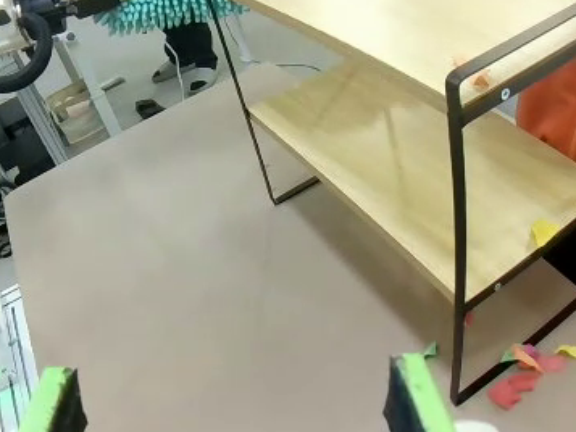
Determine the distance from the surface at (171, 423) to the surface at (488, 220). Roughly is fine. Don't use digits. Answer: Thirty-nine centimetres
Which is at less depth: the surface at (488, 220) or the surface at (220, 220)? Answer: The surface at (488, 220)
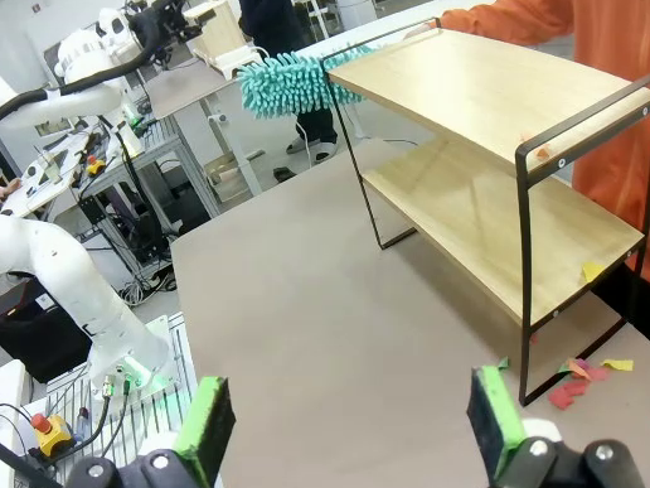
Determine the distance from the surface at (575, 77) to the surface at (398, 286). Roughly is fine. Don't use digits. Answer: Forty-four centimetres
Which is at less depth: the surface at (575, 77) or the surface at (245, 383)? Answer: The surface at (575, 77)
